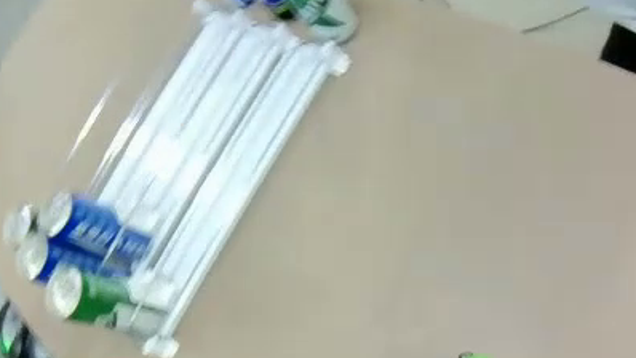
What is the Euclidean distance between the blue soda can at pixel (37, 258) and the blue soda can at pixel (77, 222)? A straight line from the blue soda can at pixel (37, 258) to the blue soda can at pixel (77, 222) would be 5.8 cm long.
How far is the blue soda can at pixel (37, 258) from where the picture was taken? The distance between the camera and the blue soda can at pixel (37, 258) comes out to 55.6 cm.
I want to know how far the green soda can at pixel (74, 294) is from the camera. The green soda can at pixel (74, 294) lies at roughly 51.5 cm from the camera.
